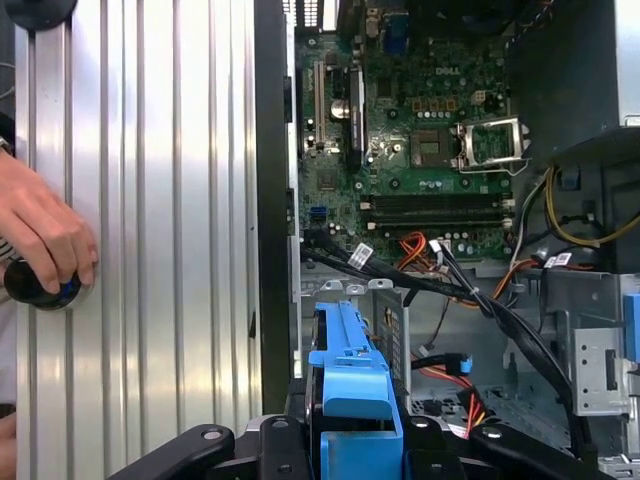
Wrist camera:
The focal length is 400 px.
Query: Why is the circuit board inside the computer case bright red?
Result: The circuit board is actually green, not red.
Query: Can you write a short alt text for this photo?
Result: A gripper holds a blue plastic part over an open desktop computer while a person's hand rests beside it on a ridged metal surface.
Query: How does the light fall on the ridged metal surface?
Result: It reflects off the metal in bright, shiny patches, while parts of the computer case are in shadow.
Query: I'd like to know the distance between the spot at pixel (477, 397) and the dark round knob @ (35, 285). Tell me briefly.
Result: Approximately 40.8 cm.
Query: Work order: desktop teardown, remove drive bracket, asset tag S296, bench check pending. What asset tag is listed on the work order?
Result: The asset tag listed is S296.
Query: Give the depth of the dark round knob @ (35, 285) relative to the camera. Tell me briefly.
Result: It's 37.9 cm away.
